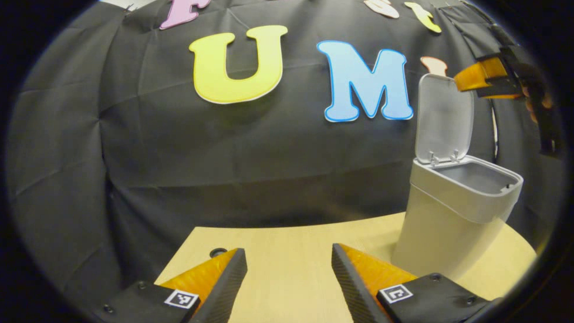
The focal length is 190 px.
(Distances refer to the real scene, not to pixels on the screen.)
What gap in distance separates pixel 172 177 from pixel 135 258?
76.0 cm

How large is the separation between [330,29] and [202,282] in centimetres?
74.8

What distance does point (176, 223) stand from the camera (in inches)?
24.62

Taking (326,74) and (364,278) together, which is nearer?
(364,278)

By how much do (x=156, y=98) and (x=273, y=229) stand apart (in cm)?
65.9

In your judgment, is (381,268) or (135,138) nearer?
(381,268)

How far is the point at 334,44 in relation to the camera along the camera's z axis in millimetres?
495

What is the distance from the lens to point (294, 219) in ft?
2.095

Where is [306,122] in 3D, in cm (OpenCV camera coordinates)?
(6.0, -13.5, 55.7)

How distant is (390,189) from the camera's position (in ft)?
2.070

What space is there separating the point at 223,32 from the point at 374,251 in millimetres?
906

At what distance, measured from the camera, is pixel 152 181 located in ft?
1.887

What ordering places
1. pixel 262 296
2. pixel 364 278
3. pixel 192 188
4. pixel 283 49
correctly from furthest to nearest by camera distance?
1. pixel 192 188
2. pixel 283 49
3. pixel 262 296
4. pixel 364 278

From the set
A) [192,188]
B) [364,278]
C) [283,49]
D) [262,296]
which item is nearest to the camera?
[364,278]

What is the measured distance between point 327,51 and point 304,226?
666mm

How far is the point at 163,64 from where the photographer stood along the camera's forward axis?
0.473 metres

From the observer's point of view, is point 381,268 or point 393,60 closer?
point 381,268

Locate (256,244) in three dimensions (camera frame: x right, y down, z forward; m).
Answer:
(-0.093, 0.287, 0.515)

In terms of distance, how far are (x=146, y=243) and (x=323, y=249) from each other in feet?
2.751

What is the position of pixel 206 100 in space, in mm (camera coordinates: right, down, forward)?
(-248, -220, 521)

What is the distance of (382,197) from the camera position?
638mm

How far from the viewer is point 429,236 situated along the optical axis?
0.242 meters

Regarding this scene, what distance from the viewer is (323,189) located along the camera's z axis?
24.18 inches
